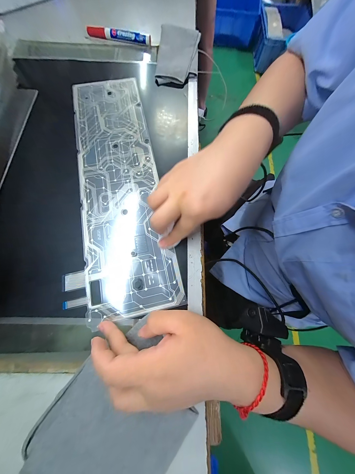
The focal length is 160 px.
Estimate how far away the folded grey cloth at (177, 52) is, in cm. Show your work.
Edge pixels: (180, 26), (173, 87)
Actual size: about 12.3 cm
Size in pixels = sqrt((180 - 173)^2 + (87 - 26)^2) = 61 px
Distance from the camera = focal length * actual size / size in pixels = 160 * 12.3 / 61 = 32.3 cm
